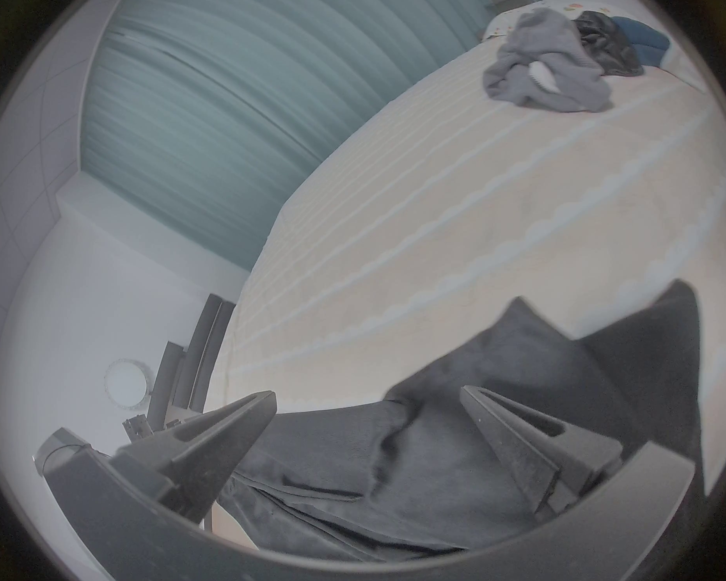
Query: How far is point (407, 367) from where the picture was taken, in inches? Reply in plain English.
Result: Point (407, 367) has a depth from the camera of 6.1 inches.
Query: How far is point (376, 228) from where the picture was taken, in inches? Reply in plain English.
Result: Point (376, 228) has a depth from the camera of 11.3 inches.
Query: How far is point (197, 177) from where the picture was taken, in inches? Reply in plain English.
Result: Point (197, 177) has a depth from the camera of 48.2 inches.
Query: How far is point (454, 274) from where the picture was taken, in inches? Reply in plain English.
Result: Point (454, 274) has a depth from the camera of 6.4 inches.
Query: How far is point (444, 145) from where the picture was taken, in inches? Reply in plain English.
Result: Point (444, 145) has a depth from the camera of 10.1 inches.
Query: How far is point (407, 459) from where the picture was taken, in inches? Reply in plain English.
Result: Point (407, 459) has a depth from the camera of 4.6 inches.
